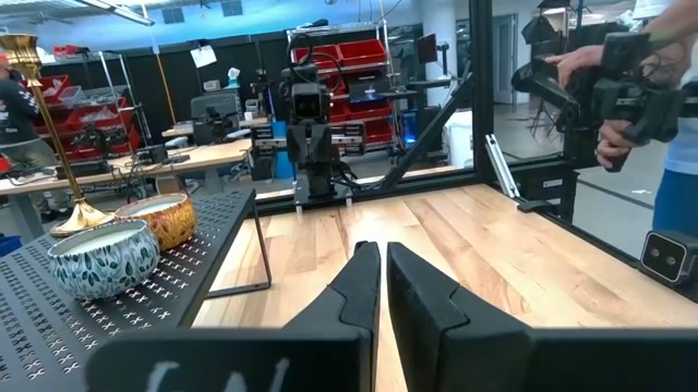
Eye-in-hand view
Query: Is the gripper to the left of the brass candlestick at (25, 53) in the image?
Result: No
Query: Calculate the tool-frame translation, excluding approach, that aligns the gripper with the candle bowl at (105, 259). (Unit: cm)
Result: Left 16.6 cm, then down 5.5 cm
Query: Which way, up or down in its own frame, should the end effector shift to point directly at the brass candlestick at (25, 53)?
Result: Up
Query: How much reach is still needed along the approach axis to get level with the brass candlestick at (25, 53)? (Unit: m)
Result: 0.263 m
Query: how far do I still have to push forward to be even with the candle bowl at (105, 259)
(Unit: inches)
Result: 3.8 in
